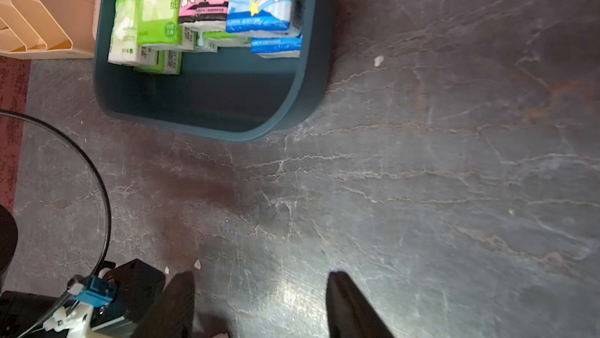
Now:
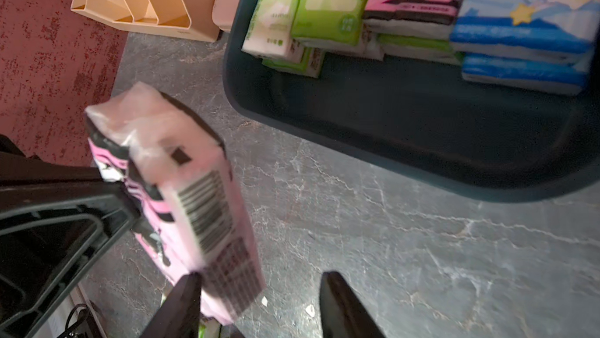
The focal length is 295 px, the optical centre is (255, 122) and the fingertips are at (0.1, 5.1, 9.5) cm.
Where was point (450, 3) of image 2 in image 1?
[223, 4]
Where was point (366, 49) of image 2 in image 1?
[197, 46]
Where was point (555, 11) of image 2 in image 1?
[268, 4]
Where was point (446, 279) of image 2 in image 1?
[273, 208]
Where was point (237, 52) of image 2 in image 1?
[103, 64]
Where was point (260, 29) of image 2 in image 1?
[117, 42]
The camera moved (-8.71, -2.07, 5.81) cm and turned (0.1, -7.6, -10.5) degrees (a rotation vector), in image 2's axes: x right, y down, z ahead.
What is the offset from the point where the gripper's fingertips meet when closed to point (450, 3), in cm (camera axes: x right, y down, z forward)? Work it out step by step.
Match in image 1: (223, 4)
Lens distortion: small
Without the rotation = (223, 4) rotated by (-0.1, 7.6, 10.5) degrees = (284, 4)
Disparity in x = 284 - 450 = -166 px
Pixels from centre = 284 - 255 = 29 px
Depth = (focal length × move right - pixels from centre × move ahead) / disparity = (295 × (-8.71) - 29 × 5.81) / (-166) = (-2569.45 - 168.49) / (-166) = -2737.94 / (-166) = 16.5 cm
Right of the camera ≈ 10.9 cm
Down from the camera ≈ -6.2 cm
Offset = (right, down, depth) - fingertips = (10.9, -6.2, 16.5) - (0.1, 5.1, 9.5) = (10.8, -11.3, 7.0) cm
Between the fingers? no
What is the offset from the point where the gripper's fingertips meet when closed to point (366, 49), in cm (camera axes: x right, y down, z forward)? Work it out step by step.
Match in image 1: (197, 46)
Lens distortion: small
Without the rotation = (197, 46) rotated by (-0.1, 7.6, 10.5) degrees = (251, 42)
Disparity in x = 251 - 366 = -115 px
Pixels from centre = 251 - 255 = -4 px
Depth = (focal length × move right - pixels from centre × move ahead) / disparity = (295 × (-8.71) - (-4) × 5.81) / (-115) = (-2569.45 - (-23.24)) / (-115) = -2546.21 / (-115) = 22.1 cm
Right of the camera ≈ 8.3 cm
Down from the camera ≈ -5.1 cm
Offset = (right, down, depth) - fingertips = (8.3, -5.1, 22.1) - (0.1, 5.1, 9.5) = (8.2, -10.2, 12.6) cm
Between the fingers? no
